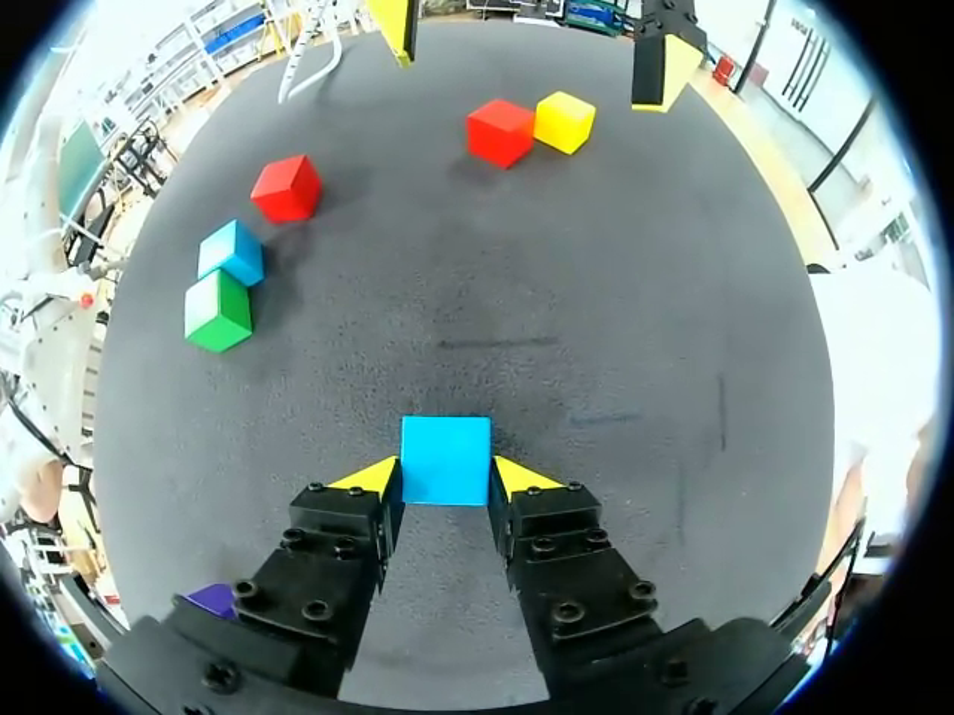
What gripper opening do I need for the held blue cube located at <444, 455> (millimeters)? Answer in a sentence.
Answer: From the image, the width of the held blue cube located at <444, 455> is estimated at 29 mm.
